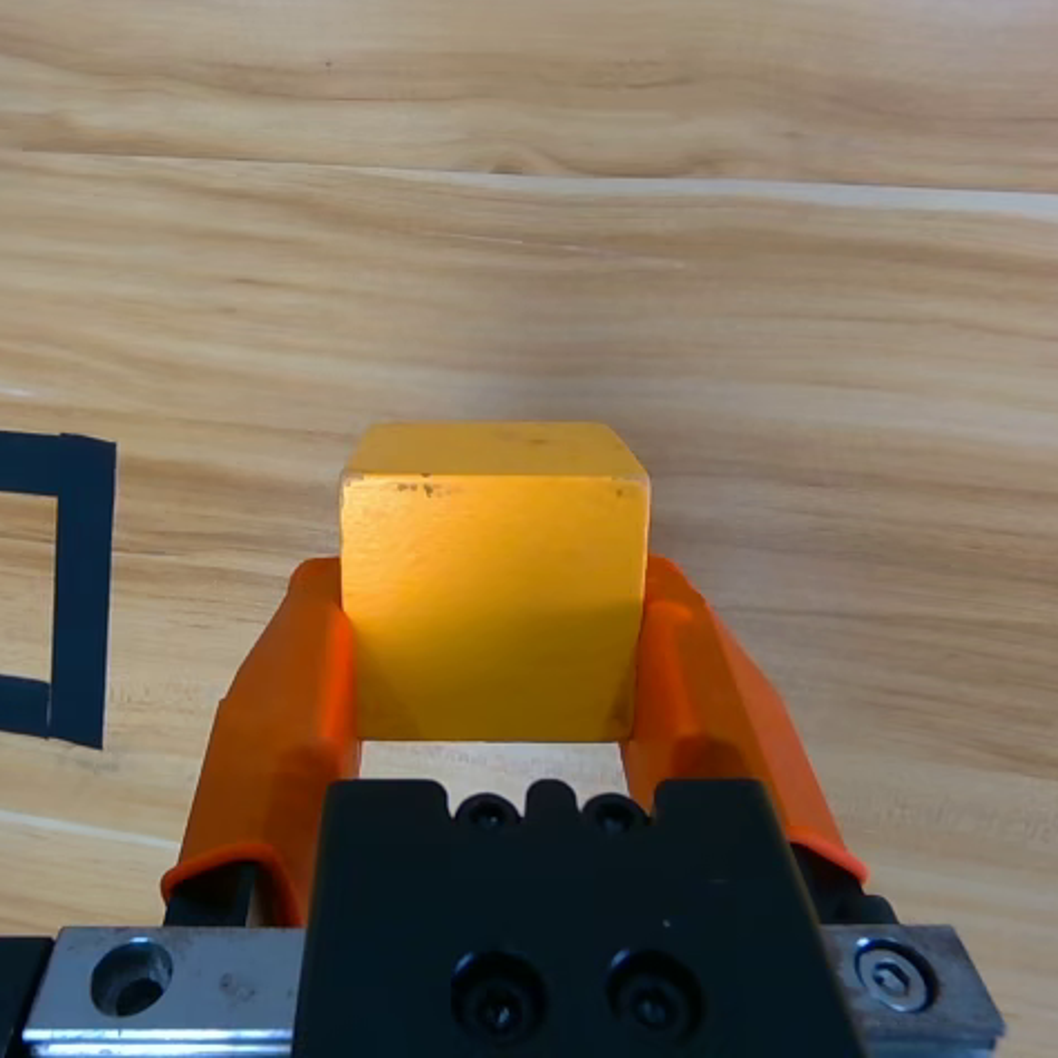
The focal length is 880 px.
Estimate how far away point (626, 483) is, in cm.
12.0
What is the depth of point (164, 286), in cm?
26.8
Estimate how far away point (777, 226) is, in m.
0.24
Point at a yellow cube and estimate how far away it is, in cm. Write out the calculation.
Pixel: (492, 534)
Edge pixels: (342, 581), (643, 581)
Span in pixels = 643 - 342 = 301 px
Actual span ~ 4.3 cm
Depth = focal length * actual span / span in pixels = 880 * 4.3 / 301 = 12.6 cm
